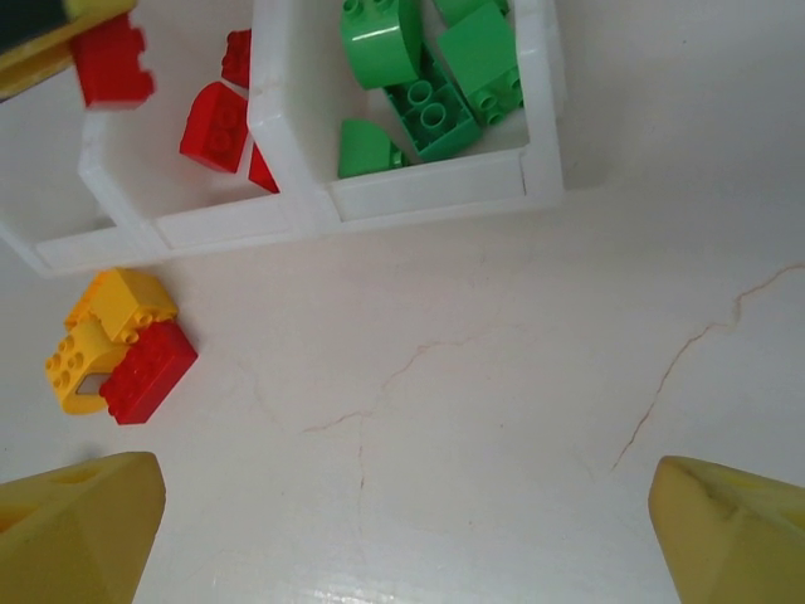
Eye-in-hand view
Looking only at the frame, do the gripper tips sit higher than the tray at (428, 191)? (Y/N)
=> N
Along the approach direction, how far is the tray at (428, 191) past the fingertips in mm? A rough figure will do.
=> 153 mm
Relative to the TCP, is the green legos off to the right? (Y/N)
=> Y
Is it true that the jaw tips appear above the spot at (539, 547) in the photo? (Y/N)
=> Y
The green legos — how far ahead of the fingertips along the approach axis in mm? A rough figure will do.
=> 213 mm
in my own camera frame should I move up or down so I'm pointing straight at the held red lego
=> Up
